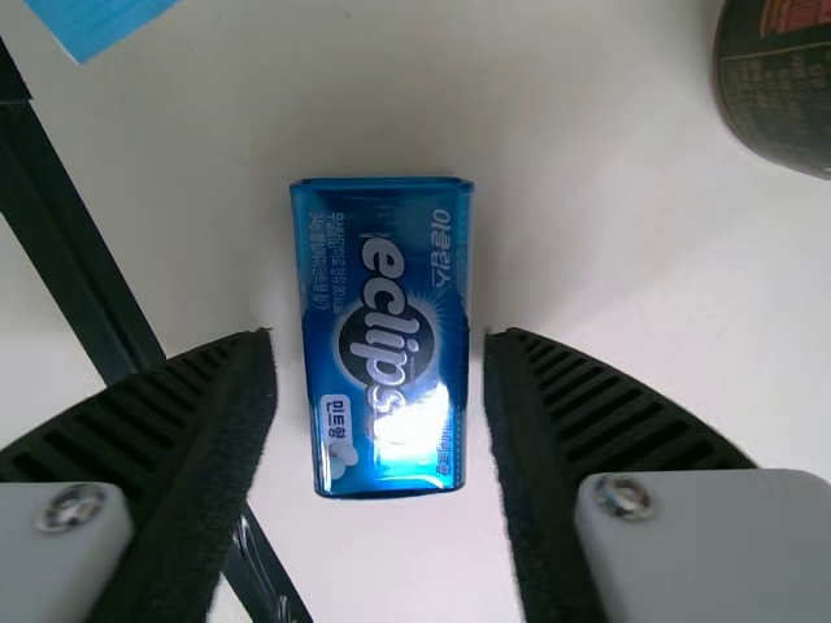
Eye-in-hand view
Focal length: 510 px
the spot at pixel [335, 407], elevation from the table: 21mm
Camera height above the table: 130mm
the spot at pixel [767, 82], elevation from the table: 24mm
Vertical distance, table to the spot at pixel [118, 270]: 0mm
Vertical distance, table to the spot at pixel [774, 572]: 92mm
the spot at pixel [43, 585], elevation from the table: 88mm
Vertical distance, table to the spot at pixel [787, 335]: 0mm
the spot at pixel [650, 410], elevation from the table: 58mm
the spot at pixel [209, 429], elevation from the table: 56mm
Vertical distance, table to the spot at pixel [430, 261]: 21mm
